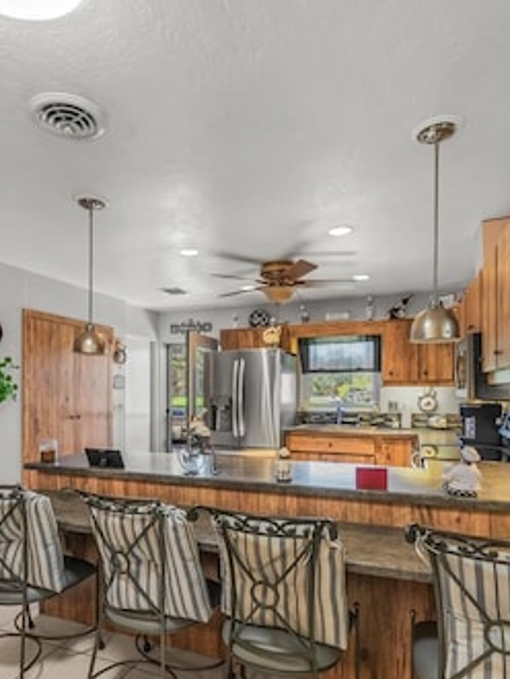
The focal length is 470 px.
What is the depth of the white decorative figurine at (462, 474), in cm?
216.2
